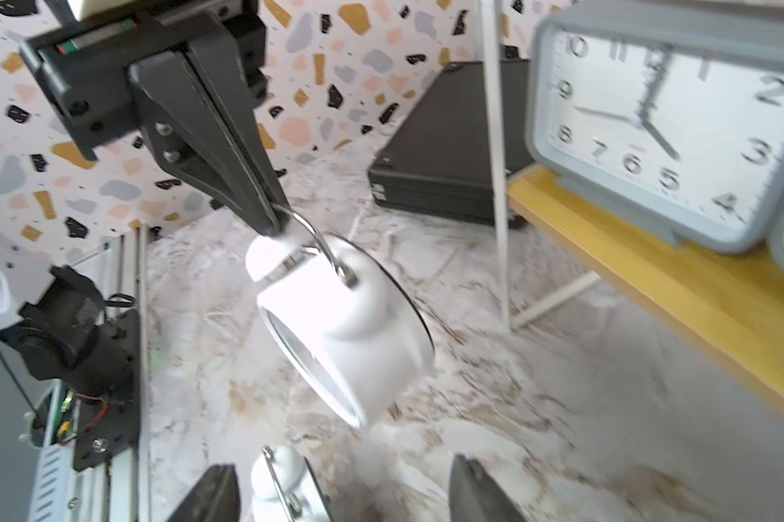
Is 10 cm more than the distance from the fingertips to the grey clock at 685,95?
No.
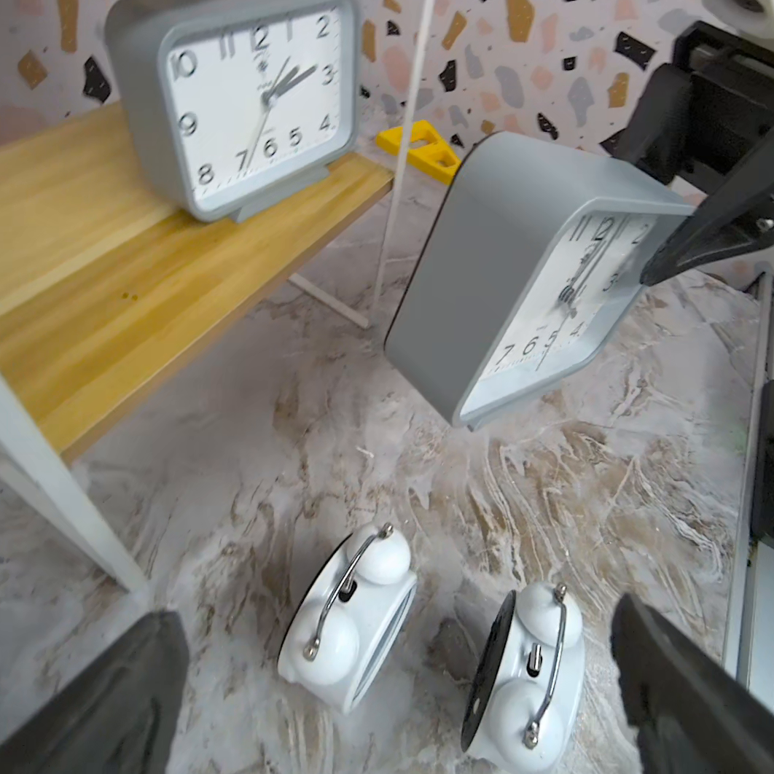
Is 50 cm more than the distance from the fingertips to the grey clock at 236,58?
Yes.
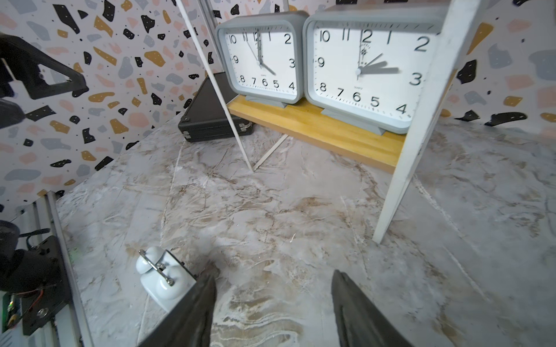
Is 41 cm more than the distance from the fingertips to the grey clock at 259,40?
Yes.
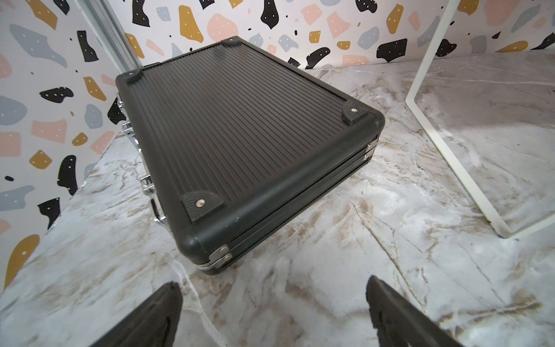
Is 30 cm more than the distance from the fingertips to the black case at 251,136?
Yes.
